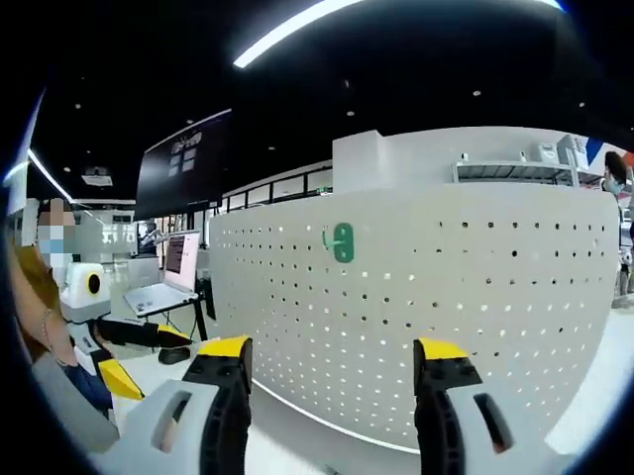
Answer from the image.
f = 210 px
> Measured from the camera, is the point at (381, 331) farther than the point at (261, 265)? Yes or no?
No.
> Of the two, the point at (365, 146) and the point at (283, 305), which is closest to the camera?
The point at (283, 305).
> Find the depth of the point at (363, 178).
Around 273.7 cm.
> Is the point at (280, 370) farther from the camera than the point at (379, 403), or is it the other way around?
The point at (280, 370).
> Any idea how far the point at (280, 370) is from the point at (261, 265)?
Around 19.1 cm.
